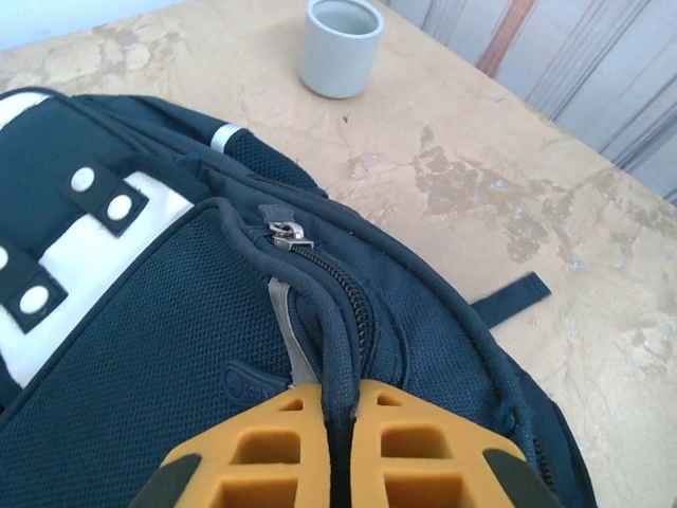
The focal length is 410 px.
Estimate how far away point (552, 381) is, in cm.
30.9
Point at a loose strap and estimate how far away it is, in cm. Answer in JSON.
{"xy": [513, 297], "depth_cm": 34.4}
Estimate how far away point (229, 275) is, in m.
0.139
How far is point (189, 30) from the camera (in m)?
0.452
